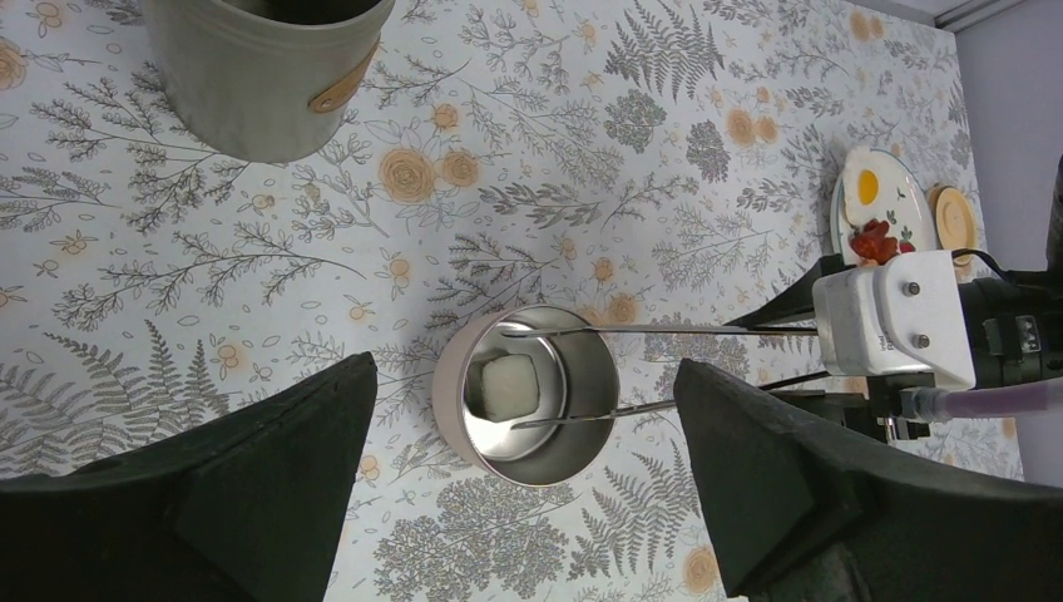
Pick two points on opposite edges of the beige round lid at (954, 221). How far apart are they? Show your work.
Actual size ≈ 8.4 cm
Edges: (952, 188), (957, 249)
Size in the image = √((957 − 952)² + (249 − 188)²) = 61 px
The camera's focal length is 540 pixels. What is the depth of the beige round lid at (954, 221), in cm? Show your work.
Depth = focal length × actual size ÷ size in the image = 540 × 8.4 ÷ 61 = 74.4 cm
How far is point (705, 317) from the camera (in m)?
0.501
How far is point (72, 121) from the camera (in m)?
0.291
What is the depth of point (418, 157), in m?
0.383
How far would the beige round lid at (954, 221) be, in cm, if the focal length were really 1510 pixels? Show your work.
Depth = focal length × actual size ÷ size in the image = 1510 × 8.4 ÷ 61 = 207.9 cm
